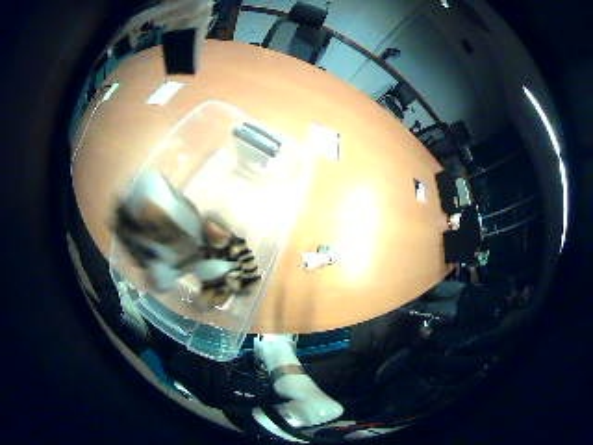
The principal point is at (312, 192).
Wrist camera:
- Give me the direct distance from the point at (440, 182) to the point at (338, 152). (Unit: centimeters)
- It comes to 125.9 centimeters.
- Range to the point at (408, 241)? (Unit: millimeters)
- 632 millimeters.
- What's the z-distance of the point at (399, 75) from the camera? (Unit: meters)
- The depth is 1.783 meters.
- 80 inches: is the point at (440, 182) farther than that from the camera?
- no
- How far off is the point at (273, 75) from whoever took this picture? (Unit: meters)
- 0.608 meters or so.
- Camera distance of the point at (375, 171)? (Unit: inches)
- Roughly 26.5 inches.
